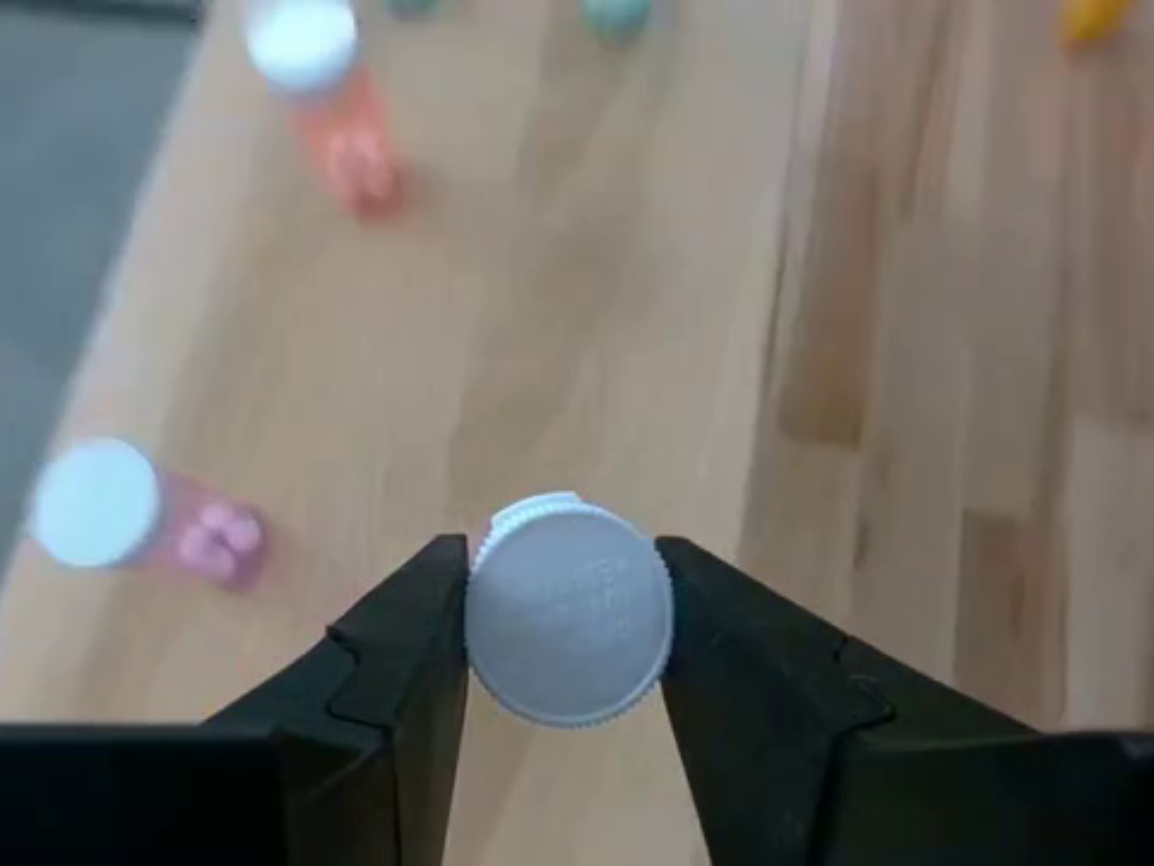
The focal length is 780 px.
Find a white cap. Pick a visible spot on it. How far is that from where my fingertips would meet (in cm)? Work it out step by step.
Where the fingertips would meet: at (574, 575), depth ≈ 11.0 cm
White cap: at (570, 592), depth ≈ 8.8 cm
Ahead = object depth - fingertip depth = 8.8 - 11.0 = -2.2 cm
Right of the fingertips ≈ -0.2 cm
Down from the fingertips ≈ -0.2 cm
Straight-line distance = sqrt(ahead^2 + right^2 + down^2) = sqrt((-2.2)^2 + (-0.2)^2 + (-0.2)^2) = 2.2 cm
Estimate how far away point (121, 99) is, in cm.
144.9
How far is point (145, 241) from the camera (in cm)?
24.4
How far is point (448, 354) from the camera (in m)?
0.22
